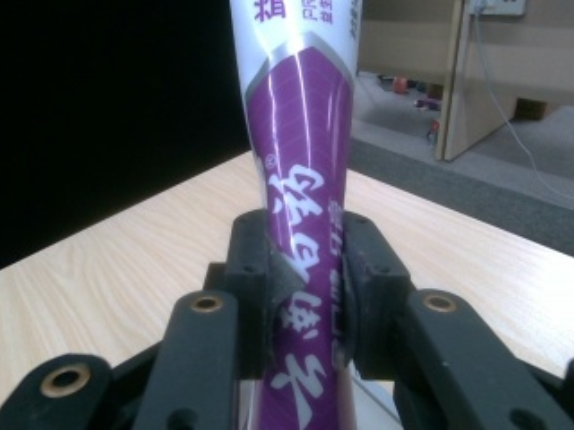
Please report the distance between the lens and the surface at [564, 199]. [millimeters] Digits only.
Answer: 1384
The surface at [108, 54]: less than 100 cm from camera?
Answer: yep
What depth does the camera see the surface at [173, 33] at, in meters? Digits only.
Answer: 0.541
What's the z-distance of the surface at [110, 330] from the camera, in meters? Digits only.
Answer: 0.348
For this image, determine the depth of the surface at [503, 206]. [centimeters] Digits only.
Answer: 140.6
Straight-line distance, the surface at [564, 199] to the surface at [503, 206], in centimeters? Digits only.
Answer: 19.4
